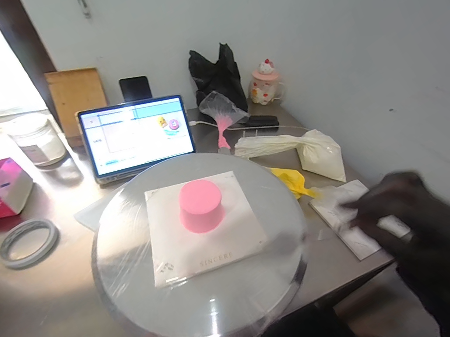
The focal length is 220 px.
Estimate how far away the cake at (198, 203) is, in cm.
29.7
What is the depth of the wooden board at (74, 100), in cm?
62.1
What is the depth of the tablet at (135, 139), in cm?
56.4
